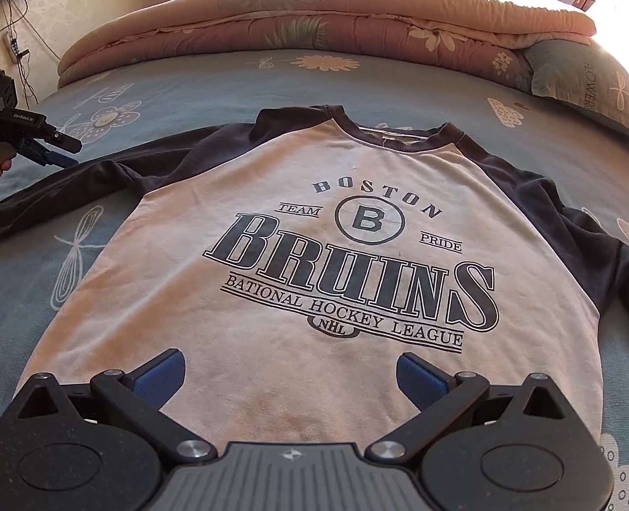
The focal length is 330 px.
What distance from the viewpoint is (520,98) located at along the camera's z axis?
584 mm

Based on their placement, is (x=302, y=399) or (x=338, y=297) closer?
(x=302, y=399)

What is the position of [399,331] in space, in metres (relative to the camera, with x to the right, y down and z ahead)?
(0.058, 0.051, 0.215)

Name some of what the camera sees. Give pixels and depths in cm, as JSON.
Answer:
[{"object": "shirt", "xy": [303, 257], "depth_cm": 25.8}, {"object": "bed", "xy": [215, 84], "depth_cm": 57.1}]

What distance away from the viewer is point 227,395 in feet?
0.593

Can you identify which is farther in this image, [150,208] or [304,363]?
[150,208]

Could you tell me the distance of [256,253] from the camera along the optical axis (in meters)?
0.258

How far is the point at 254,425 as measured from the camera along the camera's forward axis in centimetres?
16.8

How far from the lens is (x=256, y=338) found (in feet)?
0.685

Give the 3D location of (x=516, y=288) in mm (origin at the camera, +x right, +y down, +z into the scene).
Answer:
(165, 24, 232)

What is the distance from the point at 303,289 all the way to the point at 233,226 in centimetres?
9.0

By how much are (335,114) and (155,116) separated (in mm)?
312

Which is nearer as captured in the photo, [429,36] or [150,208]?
[150,208]

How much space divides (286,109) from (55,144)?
1.009 ft

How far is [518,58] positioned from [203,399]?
94.8 centimetres

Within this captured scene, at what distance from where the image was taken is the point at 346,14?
0.687 m

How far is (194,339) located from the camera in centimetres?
20.8

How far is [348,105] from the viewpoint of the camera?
1.537ft
